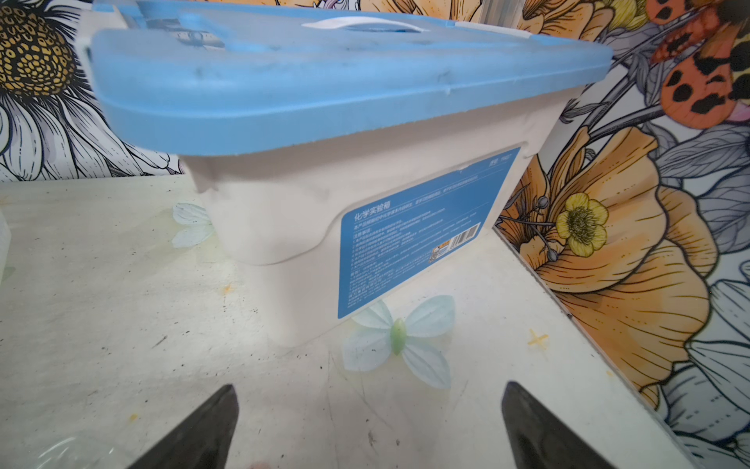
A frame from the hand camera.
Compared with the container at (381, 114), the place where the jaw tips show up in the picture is lower.
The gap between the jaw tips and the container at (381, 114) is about 94 millimetres.
